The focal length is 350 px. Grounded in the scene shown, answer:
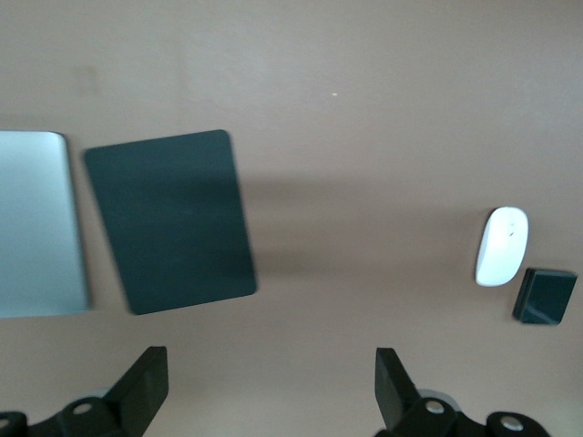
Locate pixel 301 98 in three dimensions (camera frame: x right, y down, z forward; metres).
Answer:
(0.008, -0.139, 0.397)

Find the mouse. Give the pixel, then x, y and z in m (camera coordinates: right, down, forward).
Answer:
(501, 247), at (0.272, 0.033, 0.461)

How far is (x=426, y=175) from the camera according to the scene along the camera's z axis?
1.455 ft

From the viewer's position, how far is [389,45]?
394 millimetres

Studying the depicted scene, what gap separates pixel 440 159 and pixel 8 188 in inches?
19.34

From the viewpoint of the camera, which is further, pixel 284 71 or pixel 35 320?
pixel 35 320

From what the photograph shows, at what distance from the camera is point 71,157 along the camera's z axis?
38.1cm

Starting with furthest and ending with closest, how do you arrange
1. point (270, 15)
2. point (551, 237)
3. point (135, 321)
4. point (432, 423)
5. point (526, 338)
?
point (526, 338) → point (551, 237) → point (135, 321) → point (270, 15) → point (432, 423)

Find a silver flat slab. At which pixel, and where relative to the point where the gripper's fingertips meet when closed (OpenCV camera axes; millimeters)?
(36, 228), offset (-273, -55, 221)

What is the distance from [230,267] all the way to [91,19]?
0.985ft

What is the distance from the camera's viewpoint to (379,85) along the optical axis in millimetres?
405

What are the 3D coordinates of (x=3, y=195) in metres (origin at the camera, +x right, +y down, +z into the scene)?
(-0.308, -0.029, 0.371)

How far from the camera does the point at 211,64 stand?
0.375 m

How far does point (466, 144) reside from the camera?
0.439 m

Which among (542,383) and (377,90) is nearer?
(377,90)

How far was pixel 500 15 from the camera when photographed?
0.401 m

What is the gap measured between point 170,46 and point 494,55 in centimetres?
36.8

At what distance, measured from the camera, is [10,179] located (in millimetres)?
367

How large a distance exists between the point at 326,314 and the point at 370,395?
0.161m
